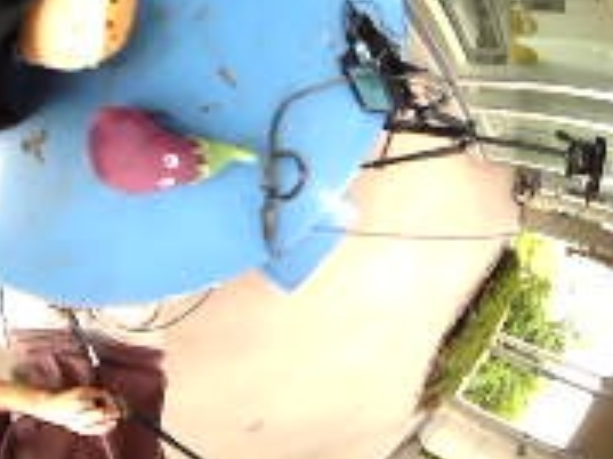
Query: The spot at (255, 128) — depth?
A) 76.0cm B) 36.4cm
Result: B)
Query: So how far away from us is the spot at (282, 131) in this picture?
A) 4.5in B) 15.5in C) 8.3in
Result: B)
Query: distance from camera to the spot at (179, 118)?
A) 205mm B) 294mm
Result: B)
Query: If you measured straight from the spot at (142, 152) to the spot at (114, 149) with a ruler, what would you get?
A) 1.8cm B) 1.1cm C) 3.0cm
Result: C)
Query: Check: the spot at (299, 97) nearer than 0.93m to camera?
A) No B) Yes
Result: B)
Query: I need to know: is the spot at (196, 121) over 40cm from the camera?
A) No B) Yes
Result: A)
